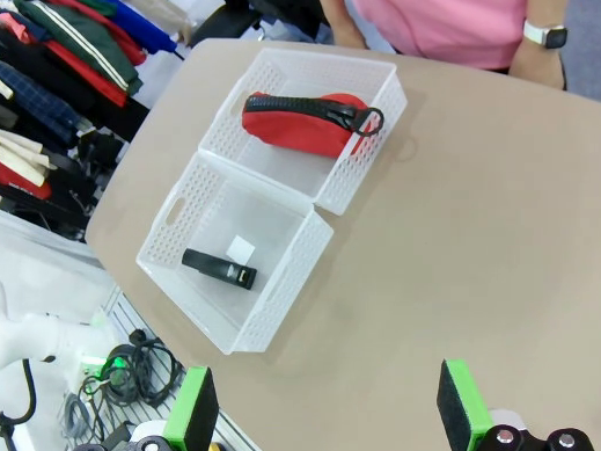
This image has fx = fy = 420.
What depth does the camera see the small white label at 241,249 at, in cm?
64.5 centimeters
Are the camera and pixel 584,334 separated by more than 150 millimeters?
yes
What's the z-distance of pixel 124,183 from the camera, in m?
0.958 meters
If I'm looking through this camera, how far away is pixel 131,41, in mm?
1751 millimeters
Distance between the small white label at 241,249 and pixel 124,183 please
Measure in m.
0.480 meters
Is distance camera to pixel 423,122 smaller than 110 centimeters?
yes
